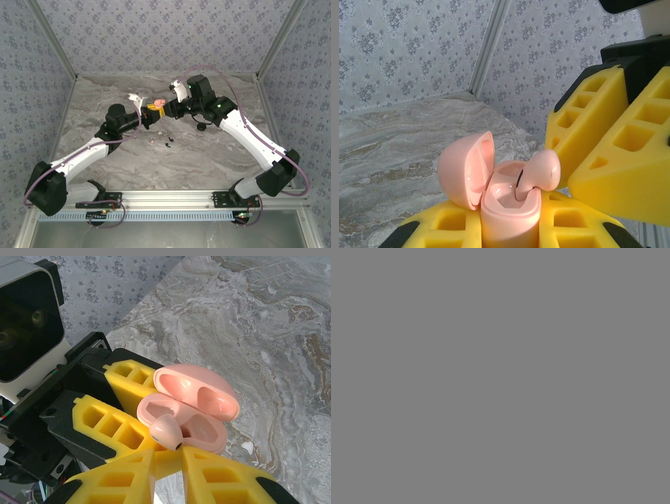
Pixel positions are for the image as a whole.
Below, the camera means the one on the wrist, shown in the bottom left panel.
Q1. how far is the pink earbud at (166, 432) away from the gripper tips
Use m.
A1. The pink earbud at (166, 432) is 0.014 m away.

